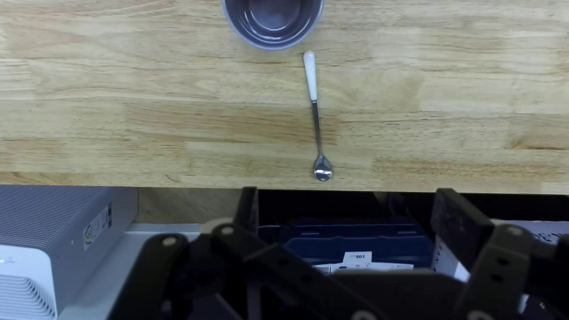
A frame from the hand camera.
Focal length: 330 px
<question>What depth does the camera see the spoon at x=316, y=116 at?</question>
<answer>It's 43 cm away.</answer>
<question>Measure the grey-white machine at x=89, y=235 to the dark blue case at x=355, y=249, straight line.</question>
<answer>Roughly 74 cm.</answer>
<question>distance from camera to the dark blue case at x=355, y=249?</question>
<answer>Looks like 78 cm.</answer>
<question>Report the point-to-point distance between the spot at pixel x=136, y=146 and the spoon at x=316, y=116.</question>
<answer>Approximately 25 cm.</answer>
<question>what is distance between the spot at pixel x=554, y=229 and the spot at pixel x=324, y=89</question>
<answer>I get 73 cm.</answer>
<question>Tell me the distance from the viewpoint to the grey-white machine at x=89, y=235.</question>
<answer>It's about 92 cm away.</answer>
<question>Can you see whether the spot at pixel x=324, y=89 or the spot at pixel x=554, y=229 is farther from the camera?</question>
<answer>The spot at pixel x=554, y=229 is the farther one.</answer>
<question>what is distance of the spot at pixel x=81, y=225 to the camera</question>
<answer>Roughly 87 cm.</answer>
